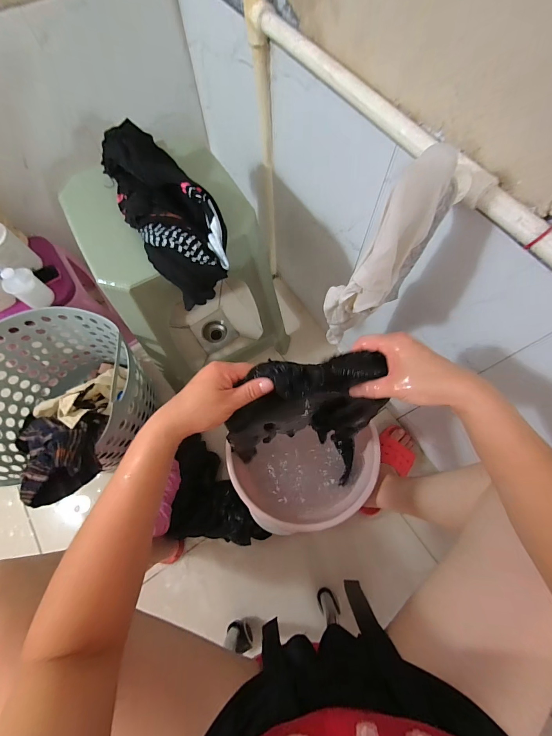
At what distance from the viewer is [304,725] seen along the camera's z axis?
25.9 centimetres

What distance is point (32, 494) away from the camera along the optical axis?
49.3cm

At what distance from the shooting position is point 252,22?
47.3 centimetres

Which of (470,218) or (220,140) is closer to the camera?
(470,218)

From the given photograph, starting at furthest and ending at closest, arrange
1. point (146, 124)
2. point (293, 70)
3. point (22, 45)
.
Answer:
point (146, 124)
point (22, 45)
point (293, 70)

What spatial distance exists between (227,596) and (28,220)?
1102 mm

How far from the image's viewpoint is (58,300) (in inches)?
30.11

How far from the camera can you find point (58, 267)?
0.809 meters

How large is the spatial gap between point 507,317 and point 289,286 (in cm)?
74.4

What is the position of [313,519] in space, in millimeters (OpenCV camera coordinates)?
(89, 361, 744)

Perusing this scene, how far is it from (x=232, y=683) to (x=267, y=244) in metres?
1.000

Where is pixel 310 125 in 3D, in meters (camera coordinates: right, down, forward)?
(0.060, -0.424, 0.544)

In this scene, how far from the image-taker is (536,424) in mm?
480

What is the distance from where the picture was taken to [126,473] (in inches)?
12.19

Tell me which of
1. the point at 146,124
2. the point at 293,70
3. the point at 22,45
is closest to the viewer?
the point at 293,70

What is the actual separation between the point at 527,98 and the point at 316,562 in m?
0.911

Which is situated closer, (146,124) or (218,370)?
(218,370)

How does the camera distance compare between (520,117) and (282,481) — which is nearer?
(520,117)

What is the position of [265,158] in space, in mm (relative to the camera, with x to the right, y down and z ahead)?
(-24, -476, 708)

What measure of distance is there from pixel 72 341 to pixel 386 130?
84.4 centimetres

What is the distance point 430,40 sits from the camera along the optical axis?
33.0cm

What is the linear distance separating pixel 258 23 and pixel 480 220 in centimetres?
44.6

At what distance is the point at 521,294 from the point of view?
1.284 ft
